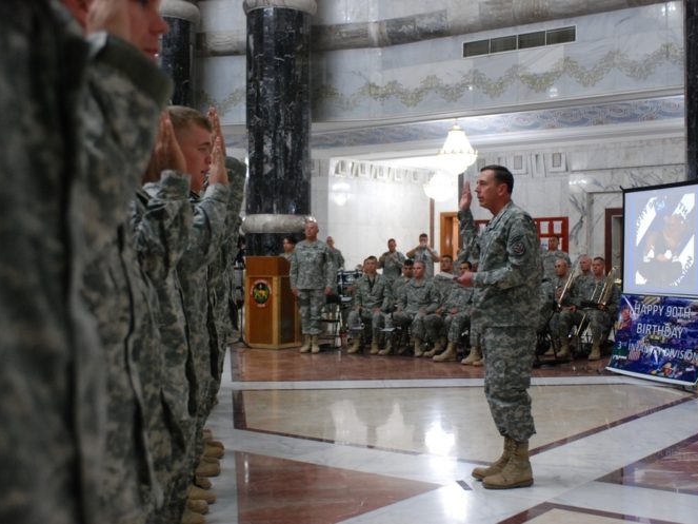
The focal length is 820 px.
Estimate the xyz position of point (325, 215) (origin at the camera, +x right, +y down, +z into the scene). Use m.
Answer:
(-0.49, -0.99, 17.58)

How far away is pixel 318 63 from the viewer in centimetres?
1361

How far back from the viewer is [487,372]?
4.30 metres

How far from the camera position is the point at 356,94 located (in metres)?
13.4

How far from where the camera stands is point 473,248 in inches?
196

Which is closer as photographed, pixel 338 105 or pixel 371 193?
pixel 338 105

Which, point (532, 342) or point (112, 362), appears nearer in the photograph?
point (112, 362)

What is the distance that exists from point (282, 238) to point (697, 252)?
5.90 m

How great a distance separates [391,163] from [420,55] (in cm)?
694

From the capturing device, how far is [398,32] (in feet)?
42.5

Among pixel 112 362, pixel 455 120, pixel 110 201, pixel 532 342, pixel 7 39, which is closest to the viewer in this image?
pixel 7 39

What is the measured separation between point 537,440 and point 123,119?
4.78 meters

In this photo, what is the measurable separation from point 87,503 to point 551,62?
1186 centimetres

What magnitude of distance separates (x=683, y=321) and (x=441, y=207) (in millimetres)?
13927

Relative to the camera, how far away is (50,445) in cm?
74

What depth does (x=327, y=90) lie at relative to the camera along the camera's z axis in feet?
44.5

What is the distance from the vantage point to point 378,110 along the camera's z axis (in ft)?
43.7

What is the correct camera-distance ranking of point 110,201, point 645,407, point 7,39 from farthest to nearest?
1. point 645,407
2. point 110,201
3. point 7,39

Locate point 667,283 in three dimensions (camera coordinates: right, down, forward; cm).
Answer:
(301, 20, 776)

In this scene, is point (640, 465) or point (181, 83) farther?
point (181, 83)

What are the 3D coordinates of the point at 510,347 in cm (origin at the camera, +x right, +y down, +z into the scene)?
(83, 44, 422)

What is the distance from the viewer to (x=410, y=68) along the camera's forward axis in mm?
12986

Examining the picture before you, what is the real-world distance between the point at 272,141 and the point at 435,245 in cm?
1000
